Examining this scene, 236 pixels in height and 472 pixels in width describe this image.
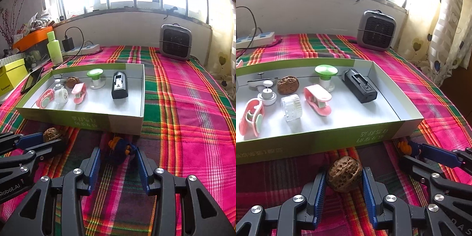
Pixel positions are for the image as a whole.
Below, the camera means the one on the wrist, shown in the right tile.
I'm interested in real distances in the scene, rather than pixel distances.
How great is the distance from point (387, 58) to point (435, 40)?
0.971ft

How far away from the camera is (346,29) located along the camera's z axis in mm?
551

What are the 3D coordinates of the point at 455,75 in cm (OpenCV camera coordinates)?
(71.9, -32.3, 79.0)

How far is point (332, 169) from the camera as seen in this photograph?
4.16 inches

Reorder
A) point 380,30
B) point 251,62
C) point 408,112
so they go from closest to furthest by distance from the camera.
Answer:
point 408,112, point 251,62, point 380,30

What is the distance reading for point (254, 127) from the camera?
0.113m

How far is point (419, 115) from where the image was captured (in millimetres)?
165

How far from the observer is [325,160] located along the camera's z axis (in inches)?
5.13

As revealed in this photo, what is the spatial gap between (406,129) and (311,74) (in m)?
0.165

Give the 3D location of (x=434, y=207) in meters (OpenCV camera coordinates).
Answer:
(0.049, 0.050, 0.061)

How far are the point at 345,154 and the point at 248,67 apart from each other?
189mm

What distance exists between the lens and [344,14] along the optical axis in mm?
494

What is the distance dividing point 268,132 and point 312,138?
6.2 cm

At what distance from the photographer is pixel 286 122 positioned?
5.80 inches

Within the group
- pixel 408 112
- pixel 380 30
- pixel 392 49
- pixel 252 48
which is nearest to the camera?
pixel 408 112

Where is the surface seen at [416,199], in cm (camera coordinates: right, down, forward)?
(6.9, 8.4, 12.2)

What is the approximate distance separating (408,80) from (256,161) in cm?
34.1

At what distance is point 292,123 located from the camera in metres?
0.149

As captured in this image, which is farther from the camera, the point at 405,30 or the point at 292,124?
the point at 405,30

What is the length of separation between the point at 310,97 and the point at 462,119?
35.2cm

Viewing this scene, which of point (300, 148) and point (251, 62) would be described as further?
point (251, 62)

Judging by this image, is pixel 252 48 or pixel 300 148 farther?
pixel 252 48

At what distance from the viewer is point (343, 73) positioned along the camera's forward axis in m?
0.233
